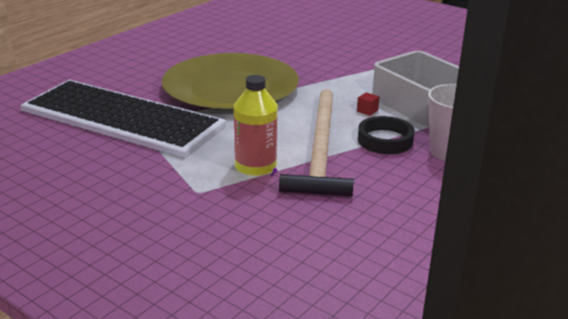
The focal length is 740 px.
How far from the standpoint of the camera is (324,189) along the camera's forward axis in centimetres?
108.6

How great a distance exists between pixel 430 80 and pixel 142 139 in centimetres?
56.9

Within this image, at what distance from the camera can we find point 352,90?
4.679 feet

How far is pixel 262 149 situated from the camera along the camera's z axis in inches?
44.25

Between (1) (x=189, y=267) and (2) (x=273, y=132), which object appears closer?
(1) (x=189, y=267)

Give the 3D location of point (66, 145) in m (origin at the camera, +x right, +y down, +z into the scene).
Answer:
(-0.364, -0.024, 1.220)

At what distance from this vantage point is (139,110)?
130.0 cm

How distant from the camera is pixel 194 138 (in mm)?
1217

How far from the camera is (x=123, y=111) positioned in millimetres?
1293

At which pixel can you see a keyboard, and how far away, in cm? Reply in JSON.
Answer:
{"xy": [125, 117], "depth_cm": 127.7}

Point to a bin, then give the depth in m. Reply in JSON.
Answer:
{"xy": [407, 91], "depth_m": 1.309}

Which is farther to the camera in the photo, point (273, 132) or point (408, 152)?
point (408, 152)

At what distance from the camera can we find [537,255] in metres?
0.57

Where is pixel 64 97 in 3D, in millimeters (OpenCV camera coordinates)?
(-403, -115, 1341)

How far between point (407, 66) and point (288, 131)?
0.990 feet

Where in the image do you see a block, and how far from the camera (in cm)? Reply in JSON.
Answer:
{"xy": [367, 104], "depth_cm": 132.4}

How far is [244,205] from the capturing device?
1.07m

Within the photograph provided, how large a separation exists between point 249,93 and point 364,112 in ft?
1.01

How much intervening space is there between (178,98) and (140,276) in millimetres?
486
